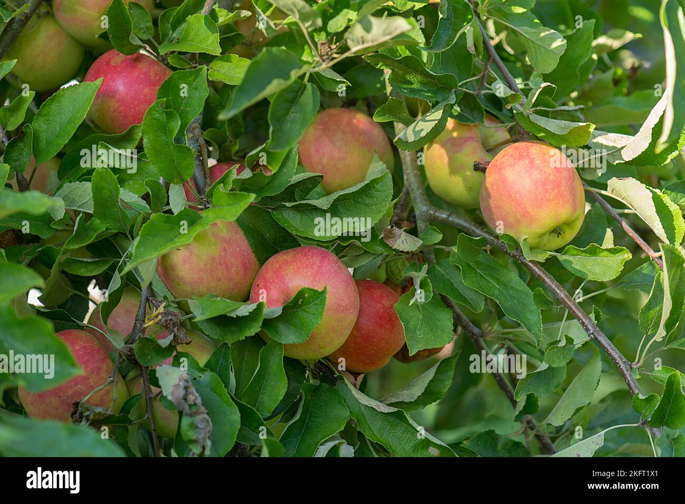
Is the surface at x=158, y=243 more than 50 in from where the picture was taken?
no
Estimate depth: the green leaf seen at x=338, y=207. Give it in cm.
about 66.1 cm
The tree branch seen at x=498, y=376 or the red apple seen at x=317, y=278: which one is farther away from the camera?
the tree branch
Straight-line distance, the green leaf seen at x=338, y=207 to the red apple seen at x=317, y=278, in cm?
about 5.3 cm
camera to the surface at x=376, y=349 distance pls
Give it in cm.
about 69.6 cm
